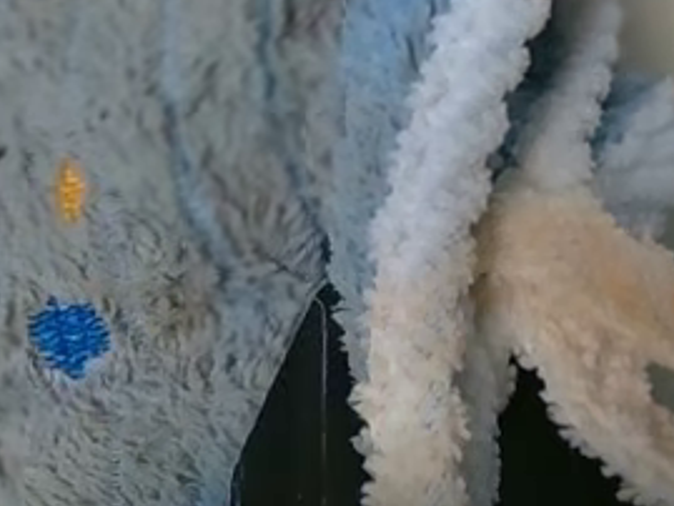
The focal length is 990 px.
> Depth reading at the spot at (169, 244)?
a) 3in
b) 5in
b
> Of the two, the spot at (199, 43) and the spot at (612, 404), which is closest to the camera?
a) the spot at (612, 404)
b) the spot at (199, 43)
a
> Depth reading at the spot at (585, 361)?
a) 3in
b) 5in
a
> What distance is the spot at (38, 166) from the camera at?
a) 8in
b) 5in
b
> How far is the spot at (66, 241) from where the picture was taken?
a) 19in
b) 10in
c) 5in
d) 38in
c
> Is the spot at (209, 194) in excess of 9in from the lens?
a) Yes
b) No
b
